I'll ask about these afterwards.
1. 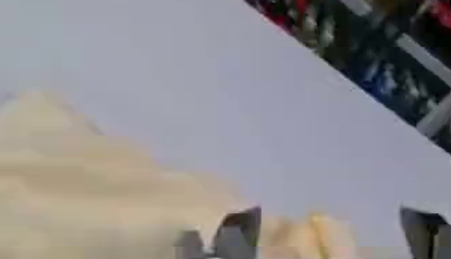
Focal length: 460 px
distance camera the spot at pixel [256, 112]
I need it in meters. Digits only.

0.428

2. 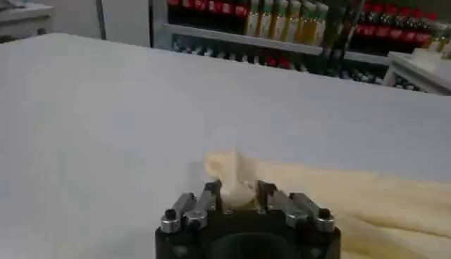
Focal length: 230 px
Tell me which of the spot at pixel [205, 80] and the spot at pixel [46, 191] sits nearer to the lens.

spot at pixel [46, 191]

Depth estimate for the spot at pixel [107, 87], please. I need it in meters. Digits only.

0.381

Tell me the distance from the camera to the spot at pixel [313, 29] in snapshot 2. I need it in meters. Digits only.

1.235

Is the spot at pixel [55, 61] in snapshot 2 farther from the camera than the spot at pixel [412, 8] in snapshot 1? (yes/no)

No

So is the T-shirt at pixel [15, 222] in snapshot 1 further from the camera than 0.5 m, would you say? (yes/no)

No

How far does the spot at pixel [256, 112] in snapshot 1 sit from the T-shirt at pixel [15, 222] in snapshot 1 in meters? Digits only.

0.241

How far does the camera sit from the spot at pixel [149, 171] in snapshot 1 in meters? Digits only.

0.301

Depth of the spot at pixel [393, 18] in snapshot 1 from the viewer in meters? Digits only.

1.198

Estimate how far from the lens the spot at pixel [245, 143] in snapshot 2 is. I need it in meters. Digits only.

0.305

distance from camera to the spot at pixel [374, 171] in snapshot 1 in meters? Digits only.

0.482

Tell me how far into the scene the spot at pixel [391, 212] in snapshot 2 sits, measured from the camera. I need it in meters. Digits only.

0.226

